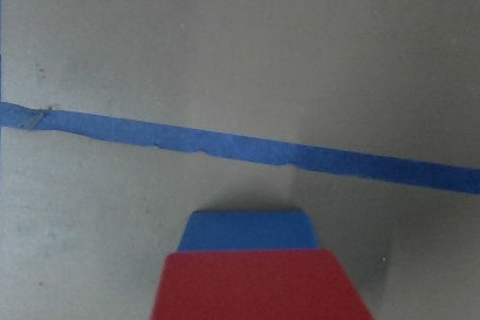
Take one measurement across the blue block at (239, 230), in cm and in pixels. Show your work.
True size ≈ 4.8 cm
Edges: (184, 231), (312, 229)
Size in pixels = √((312 − 184)² + (231 − 229)²) = 128 px
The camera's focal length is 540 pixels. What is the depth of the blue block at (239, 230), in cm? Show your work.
Depth = focal length × true size / size in pixels = 540 × 4.8 / 128 = 20.2 cm
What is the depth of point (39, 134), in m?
0.218
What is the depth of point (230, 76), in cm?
20.6
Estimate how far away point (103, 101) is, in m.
0.212
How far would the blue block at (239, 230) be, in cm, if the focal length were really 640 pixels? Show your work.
Depth = focal length × true size / size in pixels = 640 × 4.8 / 128 = 24.0 cm
